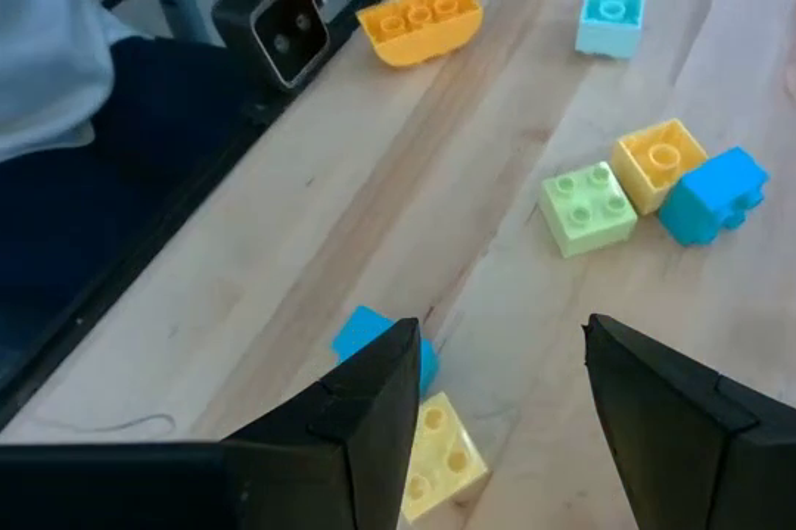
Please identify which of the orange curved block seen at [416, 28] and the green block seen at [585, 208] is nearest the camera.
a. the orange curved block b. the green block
b
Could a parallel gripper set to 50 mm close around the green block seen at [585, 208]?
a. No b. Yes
b
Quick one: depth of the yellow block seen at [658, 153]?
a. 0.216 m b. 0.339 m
a
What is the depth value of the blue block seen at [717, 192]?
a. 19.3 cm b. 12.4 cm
a
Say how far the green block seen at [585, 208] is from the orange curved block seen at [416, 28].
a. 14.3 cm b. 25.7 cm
a
